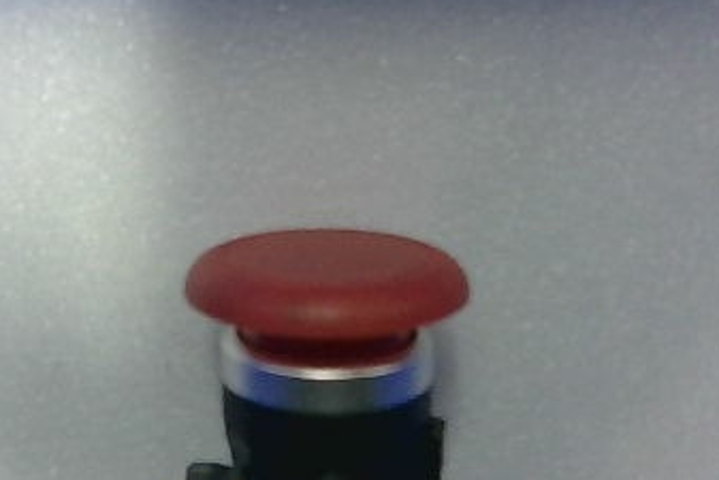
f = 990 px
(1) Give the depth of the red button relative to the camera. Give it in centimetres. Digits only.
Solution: 12.6
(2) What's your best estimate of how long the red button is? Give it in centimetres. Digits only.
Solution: 3.8
